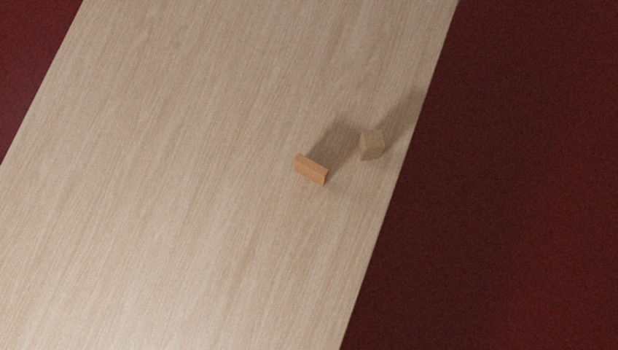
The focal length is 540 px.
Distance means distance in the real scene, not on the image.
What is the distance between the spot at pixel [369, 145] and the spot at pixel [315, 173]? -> 11.6 cm
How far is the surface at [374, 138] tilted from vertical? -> 90 degrees
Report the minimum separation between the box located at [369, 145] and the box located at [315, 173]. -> 8.0 cm
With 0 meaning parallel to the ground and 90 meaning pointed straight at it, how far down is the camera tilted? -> 78 degrees
